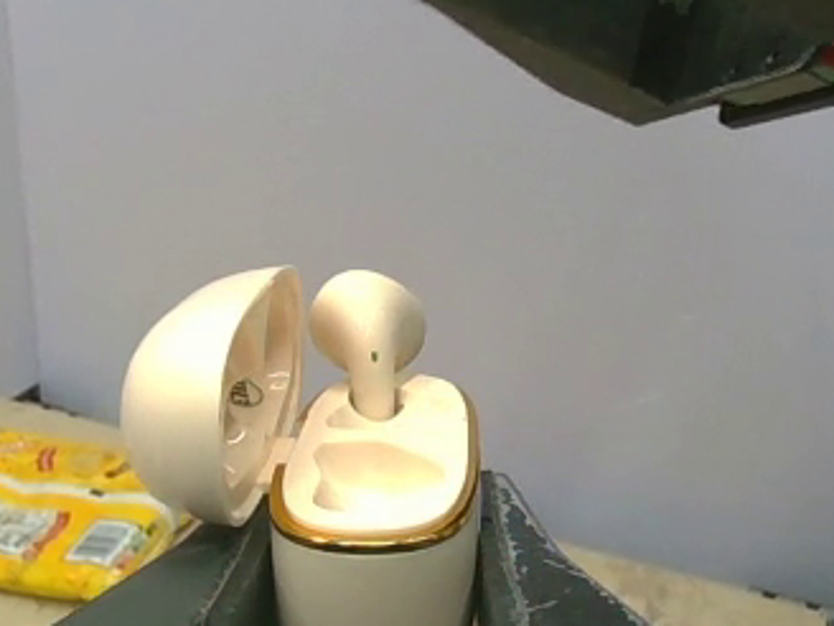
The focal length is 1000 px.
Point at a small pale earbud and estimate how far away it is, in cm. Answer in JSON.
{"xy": [364, 316], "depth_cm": 13.7}
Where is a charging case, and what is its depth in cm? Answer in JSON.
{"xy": [369, 497], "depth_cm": 11.4}
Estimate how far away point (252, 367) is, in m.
0.125
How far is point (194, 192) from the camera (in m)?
0.799
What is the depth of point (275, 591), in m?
0.109
